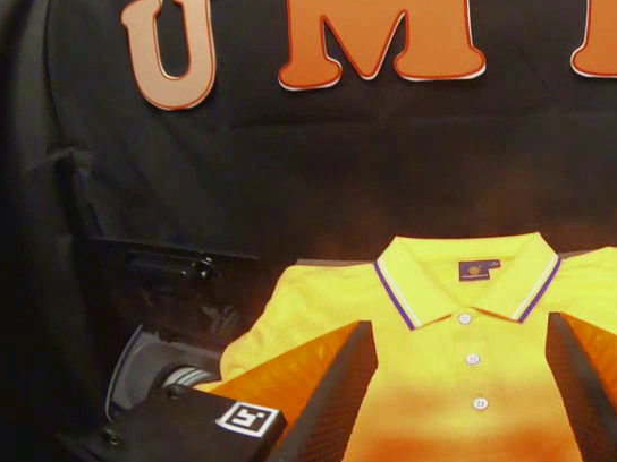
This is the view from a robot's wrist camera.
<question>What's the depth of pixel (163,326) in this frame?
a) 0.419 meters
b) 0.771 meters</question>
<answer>b</answer>
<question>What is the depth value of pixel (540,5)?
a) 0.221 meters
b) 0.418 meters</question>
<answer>b</answer>
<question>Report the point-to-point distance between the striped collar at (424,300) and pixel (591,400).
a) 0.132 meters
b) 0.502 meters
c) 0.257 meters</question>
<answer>c</answer>
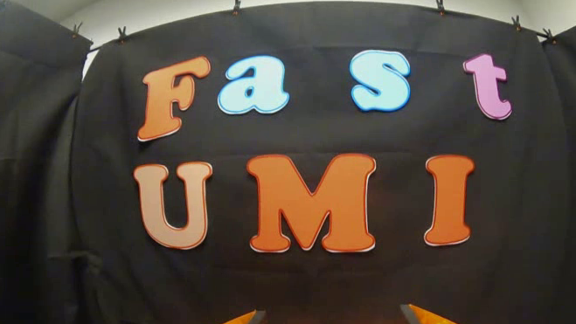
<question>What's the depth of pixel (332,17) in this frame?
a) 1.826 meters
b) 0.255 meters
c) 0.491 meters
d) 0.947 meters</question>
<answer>d</answer>
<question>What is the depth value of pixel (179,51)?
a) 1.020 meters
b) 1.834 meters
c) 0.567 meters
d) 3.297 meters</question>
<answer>a</answer>
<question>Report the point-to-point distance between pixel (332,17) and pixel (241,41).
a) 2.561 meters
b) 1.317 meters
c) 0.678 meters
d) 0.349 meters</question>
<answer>d</answer>
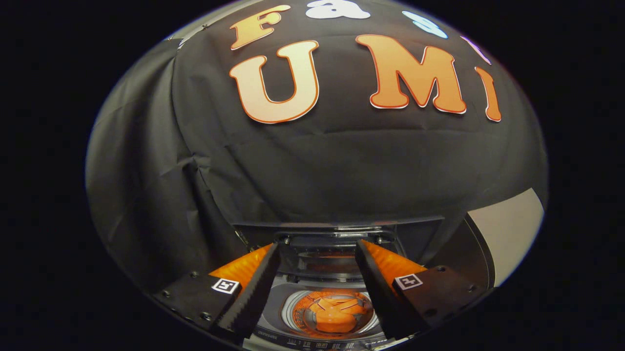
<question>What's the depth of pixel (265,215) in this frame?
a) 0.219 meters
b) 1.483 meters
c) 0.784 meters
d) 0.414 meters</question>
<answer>c</answer>
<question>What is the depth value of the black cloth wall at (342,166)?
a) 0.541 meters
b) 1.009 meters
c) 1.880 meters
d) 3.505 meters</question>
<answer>a</answer>
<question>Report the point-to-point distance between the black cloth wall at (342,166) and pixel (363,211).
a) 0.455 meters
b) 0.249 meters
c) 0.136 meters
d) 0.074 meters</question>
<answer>b</answer>
